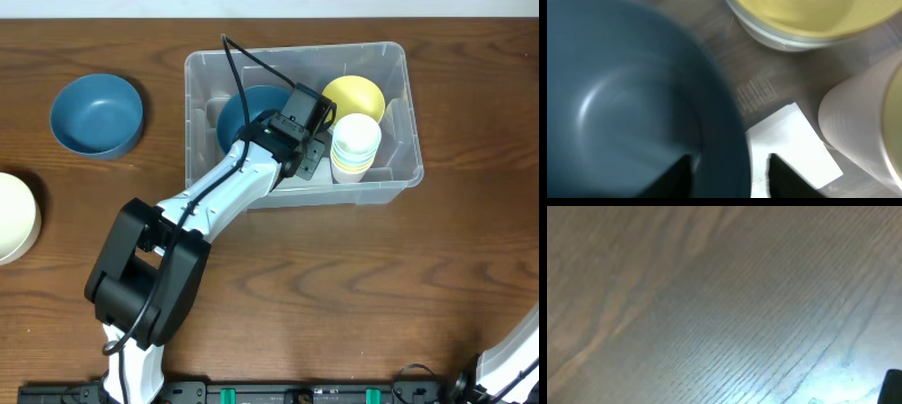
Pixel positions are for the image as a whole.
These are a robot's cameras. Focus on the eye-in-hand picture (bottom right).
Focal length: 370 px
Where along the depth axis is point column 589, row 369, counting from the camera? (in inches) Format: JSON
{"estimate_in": 14.8}

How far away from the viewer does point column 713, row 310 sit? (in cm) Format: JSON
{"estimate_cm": 35.7}

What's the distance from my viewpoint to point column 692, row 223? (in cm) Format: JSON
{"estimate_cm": 33.7}

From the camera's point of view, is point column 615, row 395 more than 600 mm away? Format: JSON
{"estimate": false}

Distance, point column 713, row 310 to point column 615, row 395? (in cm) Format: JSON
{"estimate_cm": 13.7}

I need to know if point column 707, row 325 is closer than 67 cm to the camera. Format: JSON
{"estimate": true}

